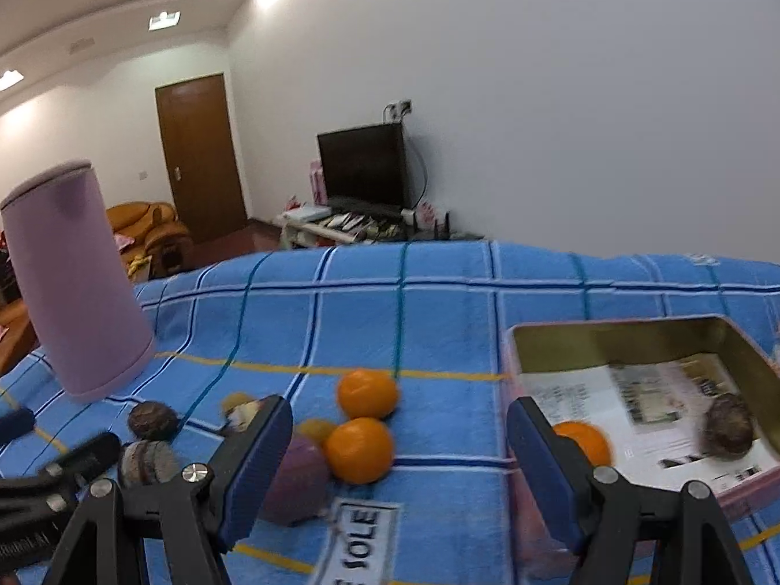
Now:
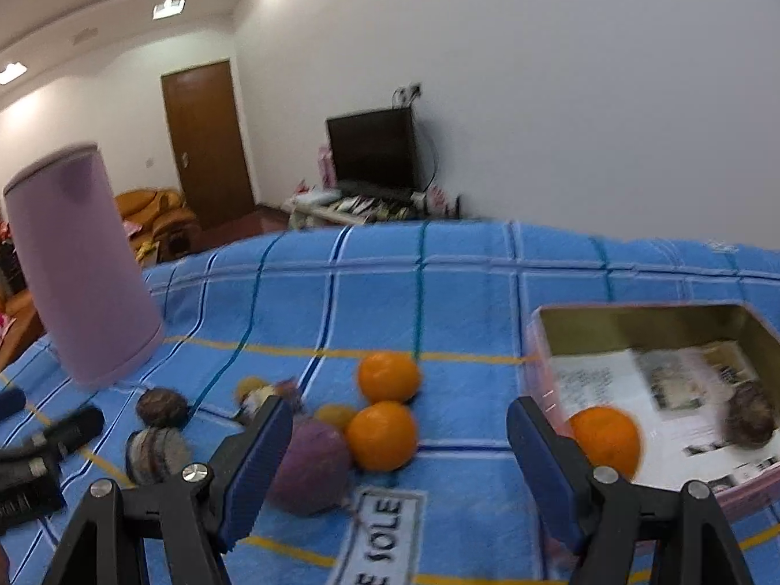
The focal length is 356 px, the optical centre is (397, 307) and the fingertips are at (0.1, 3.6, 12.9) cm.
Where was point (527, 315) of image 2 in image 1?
[504, 333]
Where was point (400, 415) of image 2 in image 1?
[377, 430]
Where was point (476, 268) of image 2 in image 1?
[455, 287]
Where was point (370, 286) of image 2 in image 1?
[353, 305]
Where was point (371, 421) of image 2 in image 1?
[349, 435]
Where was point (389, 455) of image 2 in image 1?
[366, 468]
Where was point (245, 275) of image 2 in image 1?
[233, 292]
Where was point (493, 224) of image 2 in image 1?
[474, 243]
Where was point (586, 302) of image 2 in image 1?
[563, 320]
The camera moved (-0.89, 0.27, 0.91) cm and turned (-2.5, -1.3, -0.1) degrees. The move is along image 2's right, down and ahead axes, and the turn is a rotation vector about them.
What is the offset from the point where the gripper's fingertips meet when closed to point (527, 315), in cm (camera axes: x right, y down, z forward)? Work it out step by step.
Match in image 1: (504, 333)
Lens distortion: too large to triangulate
Depth ~ 26.2 cm
Right of the camera ~ 10.1 cm
Down from the camera ~ 0.6 cm
From the fingertips = (right, down, depth) - fingertips = (10.1, 0.6, 26.2) - (0.1, 3.6, 12.9) = (10.0, -3.0, 13.3) cm
Between the fingers? no
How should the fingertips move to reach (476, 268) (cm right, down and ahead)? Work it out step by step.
Match in image 1: (455, 287)
Lens distortion: too large to triangulate
Depth ~ 28.2 cm
Right of the camera ~ 6.4 cm
Down from the camera ~ -3.2 cm
From the fingertips = (right, down, depth) - fingertips = (6.4, -3.2, 28.2) - (0.1, 3.6, 12.9) = (6.3, -6.8, 15.3) cm
Between the fingers? no
